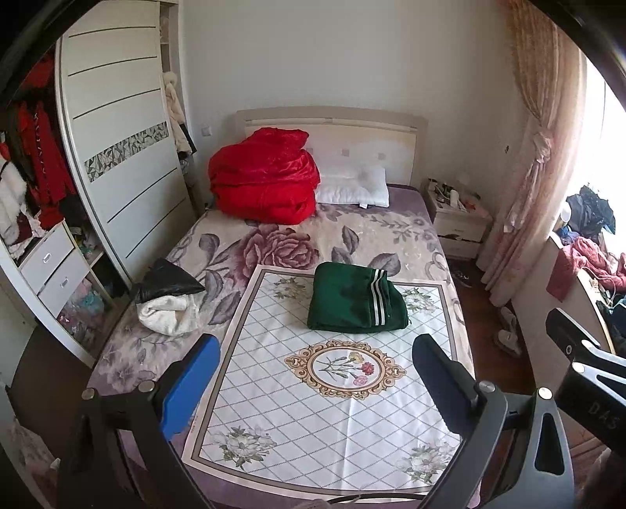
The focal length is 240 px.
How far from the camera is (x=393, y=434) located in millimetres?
531

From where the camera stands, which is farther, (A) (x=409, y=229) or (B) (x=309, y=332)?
(A) (x=409, y=229)

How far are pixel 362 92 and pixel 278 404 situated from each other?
69.32 inches

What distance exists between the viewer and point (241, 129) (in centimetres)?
152.7

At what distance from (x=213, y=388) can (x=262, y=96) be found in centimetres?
176.2

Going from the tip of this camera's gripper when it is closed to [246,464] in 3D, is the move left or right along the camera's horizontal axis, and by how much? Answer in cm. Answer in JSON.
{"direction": "left", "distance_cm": 18.9}

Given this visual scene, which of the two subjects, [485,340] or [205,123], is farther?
[205,123]

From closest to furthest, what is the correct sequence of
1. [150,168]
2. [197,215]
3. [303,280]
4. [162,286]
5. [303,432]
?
[303,432], [162,286], [303,280], [150,168], [197,215]

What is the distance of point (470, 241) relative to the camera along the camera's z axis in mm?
1561

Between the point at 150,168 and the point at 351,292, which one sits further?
the point at 150,168

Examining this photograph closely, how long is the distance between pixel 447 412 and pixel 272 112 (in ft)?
5.952

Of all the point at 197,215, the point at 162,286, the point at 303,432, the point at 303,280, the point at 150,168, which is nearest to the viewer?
the point at 303,432

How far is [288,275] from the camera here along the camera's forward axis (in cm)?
101.2

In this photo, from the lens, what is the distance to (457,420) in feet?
0.206

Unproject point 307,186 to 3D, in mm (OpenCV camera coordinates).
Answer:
(-39, -438, 1276)

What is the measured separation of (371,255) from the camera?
3.613 ft

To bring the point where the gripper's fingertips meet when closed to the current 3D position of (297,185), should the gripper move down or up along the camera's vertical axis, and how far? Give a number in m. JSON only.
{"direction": "up", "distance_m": 0.463}

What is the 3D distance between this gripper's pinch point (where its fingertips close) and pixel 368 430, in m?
0.613

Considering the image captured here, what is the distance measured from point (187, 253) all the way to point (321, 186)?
2.914 ft

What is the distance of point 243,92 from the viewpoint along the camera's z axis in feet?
4.482

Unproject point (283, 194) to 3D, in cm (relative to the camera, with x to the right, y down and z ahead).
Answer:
(-15.9, -36.6, 117.6)

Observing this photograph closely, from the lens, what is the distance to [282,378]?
68.2 cm

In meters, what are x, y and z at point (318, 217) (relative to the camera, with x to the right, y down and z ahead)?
(0.019, -0.272, 1.325)

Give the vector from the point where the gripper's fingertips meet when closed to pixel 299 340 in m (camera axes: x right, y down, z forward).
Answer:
(-0.053, 0.215, 0.658)

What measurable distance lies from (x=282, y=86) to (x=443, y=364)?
5.932ft

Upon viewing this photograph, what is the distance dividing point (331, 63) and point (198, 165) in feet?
4.476

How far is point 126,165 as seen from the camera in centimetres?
108.0
